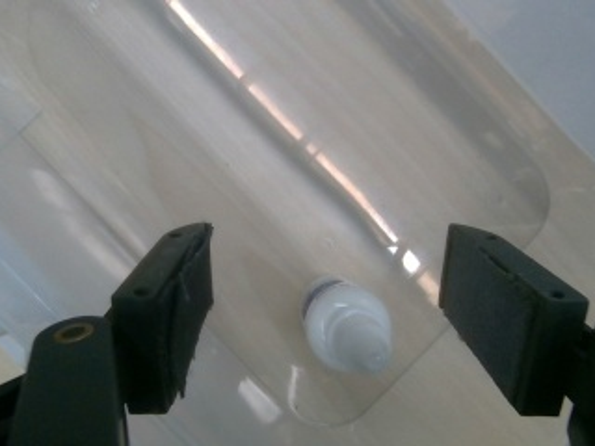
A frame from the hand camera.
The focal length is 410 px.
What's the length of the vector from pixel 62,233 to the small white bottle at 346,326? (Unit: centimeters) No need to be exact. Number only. 14
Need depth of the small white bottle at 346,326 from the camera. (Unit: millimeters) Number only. 169
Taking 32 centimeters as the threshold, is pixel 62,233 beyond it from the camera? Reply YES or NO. NO
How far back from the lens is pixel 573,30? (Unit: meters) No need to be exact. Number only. 0.22
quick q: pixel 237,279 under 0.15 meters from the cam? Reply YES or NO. NO
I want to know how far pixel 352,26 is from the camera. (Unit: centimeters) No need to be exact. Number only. 21
